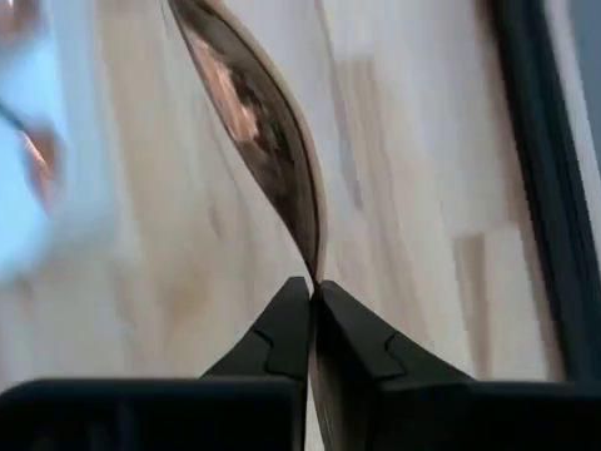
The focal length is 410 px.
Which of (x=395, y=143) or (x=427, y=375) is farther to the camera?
(x=395, y=143)

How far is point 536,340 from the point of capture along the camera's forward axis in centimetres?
25.2

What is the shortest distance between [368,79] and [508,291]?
151 millimetres

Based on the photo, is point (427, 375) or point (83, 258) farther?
point (83, 258)

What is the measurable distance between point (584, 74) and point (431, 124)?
0.327ft

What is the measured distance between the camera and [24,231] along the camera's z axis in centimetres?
22.1

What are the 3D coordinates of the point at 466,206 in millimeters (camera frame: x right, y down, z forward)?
(98, -11, 248)

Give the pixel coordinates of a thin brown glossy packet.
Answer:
(254, 113)

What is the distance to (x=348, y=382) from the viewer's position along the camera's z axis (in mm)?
72

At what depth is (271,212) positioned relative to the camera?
24.0 cm

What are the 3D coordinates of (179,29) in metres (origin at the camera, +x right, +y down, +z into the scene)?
(-0.071, -0.114, 0.233)

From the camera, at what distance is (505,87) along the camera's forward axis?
25.0 cm

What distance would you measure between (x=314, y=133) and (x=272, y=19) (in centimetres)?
7.2

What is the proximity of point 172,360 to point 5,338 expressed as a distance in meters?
0.10

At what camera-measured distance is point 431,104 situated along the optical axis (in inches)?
9.70

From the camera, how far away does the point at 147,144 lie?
0.764ft

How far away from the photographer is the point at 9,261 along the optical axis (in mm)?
221

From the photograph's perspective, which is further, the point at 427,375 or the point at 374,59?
the point at 374,59
